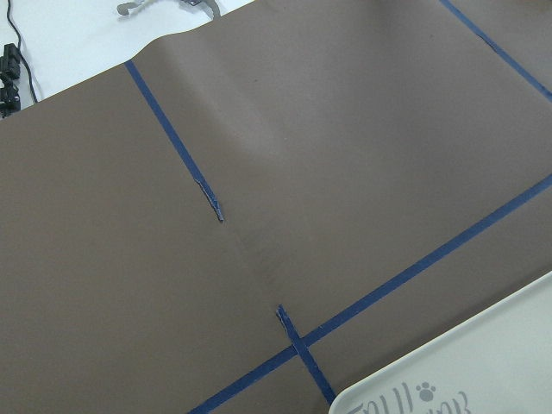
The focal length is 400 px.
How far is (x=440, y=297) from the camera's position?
384 mm

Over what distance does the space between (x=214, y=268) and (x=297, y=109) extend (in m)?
0.210

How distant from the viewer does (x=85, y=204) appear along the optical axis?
0.434 metres

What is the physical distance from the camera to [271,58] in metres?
0.503

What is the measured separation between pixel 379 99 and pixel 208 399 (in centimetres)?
37.0

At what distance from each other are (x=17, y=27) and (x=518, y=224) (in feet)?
2.582

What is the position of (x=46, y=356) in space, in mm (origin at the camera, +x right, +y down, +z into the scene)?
(-216, 138, 375)

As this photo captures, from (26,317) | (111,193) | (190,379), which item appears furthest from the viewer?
(111,193)

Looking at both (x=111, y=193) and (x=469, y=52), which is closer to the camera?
(x=111, y=193)

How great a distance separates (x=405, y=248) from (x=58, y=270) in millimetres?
352

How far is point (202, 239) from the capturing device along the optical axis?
41.5 cm

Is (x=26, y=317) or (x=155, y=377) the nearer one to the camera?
(x=155, y=377)

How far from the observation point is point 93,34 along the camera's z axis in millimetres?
648

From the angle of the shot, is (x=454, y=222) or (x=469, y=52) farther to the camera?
(x=469, y=52)

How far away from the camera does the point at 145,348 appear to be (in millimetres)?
375

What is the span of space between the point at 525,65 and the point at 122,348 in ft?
1.813

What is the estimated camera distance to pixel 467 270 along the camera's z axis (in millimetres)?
393

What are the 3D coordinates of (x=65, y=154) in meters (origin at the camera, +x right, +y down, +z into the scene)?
(-0.242, -0.062, 0.459)

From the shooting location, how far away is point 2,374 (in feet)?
1.213

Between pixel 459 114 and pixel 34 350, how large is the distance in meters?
0.509

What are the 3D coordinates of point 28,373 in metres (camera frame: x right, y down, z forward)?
(-0.229, 0.152, 0.370)

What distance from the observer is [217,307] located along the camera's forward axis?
38.8cm

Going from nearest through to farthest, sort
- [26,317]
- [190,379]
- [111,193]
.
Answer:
[190,379], [26,317], [111,193]
